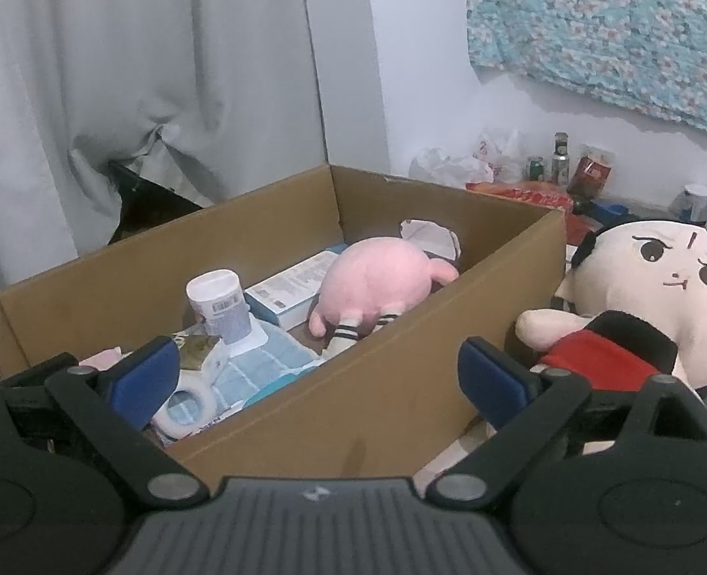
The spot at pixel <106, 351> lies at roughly 39.2 cm from the camera.
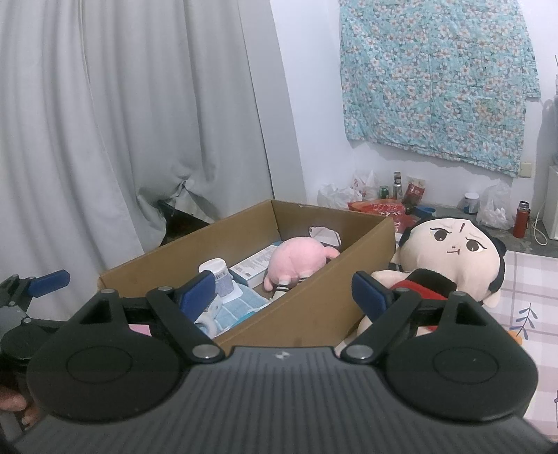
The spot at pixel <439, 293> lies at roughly 22.9 cm from the camera.
